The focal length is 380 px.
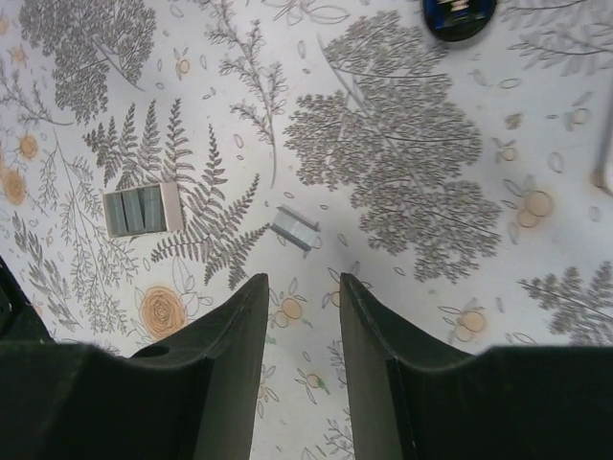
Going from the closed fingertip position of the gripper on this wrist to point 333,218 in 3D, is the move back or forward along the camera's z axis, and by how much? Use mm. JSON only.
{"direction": "forward", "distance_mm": 48}

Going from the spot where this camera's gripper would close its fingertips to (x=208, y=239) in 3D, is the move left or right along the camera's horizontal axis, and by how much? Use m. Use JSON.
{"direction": "left", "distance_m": 0.059}

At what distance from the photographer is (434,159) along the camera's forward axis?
0.17 m

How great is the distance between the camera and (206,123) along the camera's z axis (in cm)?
22.1

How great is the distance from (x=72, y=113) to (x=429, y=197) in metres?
0.25

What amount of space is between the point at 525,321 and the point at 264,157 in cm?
15.2

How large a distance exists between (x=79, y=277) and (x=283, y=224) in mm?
181

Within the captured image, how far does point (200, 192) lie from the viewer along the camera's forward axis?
22.9 centimetres

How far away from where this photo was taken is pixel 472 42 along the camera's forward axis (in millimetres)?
162

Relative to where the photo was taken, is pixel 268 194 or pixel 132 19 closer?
pixel 268 194

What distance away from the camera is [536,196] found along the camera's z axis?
0.523 feet

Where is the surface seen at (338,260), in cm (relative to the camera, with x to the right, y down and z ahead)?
(1.7, 1.4, 19.9)

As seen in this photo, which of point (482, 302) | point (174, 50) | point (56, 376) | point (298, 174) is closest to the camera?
point (56, 376)

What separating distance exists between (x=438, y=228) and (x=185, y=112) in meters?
0.16

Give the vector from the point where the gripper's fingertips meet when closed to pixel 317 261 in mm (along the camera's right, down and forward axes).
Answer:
(7, -5, 54)

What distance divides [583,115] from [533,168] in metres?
0.03

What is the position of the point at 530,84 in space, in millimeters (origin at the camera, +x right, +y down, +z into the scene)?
(93, -62, 155)

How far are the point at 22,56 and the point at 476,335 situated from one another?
1.181 feet

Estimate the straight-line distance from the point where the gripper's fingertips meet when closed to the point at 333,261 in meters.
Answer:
0.05

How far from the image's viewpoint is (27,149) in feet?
0.95

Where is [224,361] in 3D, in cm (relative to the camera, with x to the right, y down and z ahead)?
(-1.7, 2.6, 7.6)

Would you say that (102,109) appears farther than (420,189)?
Yes

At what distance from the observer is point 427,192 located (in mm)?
177

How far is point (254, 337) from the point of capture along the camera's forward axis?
114 mm

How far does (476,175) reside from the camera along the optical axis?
0.17m

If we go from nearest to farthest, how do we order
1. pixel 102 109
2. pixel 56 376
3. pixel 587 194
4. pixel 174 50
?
pixel 56 376 → pixel 587 194 → pixel 174 50 → pixel 102 109

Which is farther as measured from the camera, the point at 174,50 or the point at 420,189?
the point at 174,50
